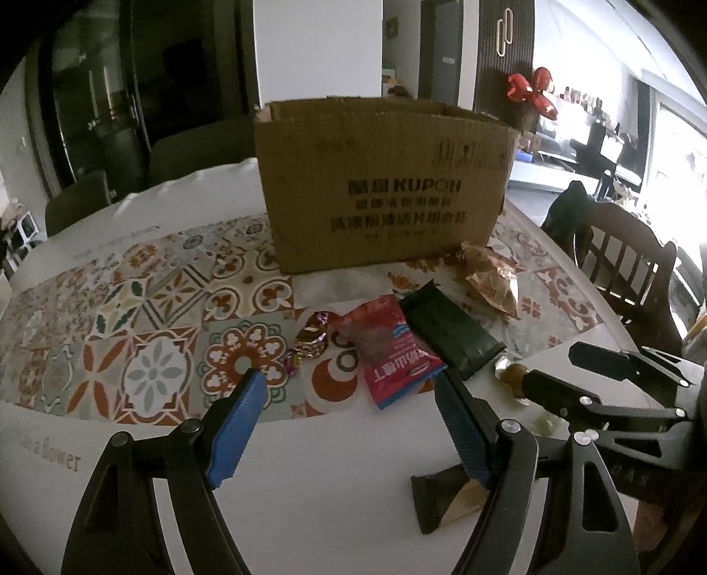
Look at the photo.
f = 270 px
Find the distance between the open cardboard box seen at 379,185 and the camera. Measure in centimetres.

20.3cm

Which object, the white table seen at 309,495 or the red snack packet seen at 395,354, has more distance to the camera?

the red snack packet

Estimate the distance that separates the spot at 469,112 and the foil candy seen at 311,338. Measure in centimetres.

30.2cm

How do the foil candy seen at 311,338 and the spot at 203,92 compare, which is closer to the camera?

the foil candy seen at 311,338

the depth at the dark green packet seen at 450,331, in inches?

8.0in

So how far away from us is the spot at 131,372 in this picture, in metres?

0.183m

